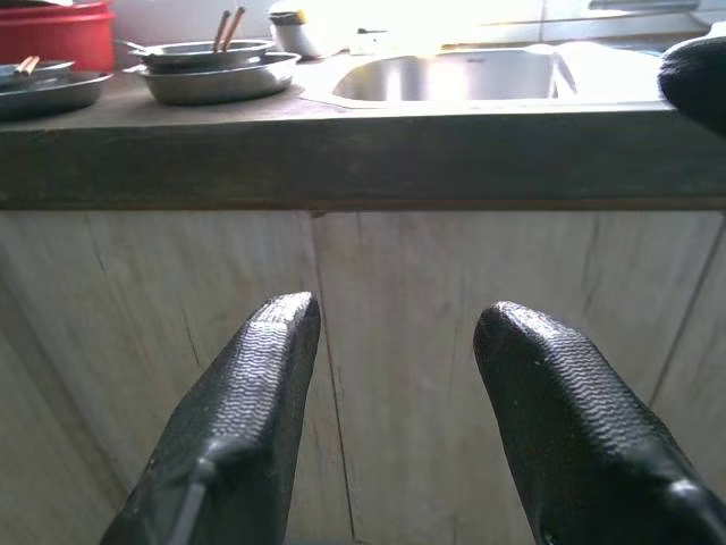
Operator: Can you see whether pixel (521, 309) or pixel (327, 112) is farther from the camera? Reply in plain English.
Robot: Farther: pixel (327, 112)
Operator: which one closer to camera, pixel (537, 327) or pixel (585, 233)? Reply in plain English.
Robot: The closer one is pixel (537, 327).
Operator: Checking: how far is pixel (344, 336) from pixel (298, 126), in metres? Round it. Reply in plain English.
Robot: It's about 0.25 metres.
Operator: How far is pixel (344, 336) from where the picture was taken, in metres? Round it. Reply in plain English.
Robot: Its depth is about 0.53 metres.
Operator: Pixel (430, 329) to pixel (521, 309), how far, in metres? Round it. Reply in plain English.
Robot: Somewhere around 0.43 metres.
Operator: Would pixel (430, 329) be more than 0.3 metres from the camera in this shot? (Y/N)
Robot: Y
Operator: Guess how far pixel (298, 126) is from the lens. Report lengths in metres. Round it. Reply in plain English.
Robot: About 0.39 metres.
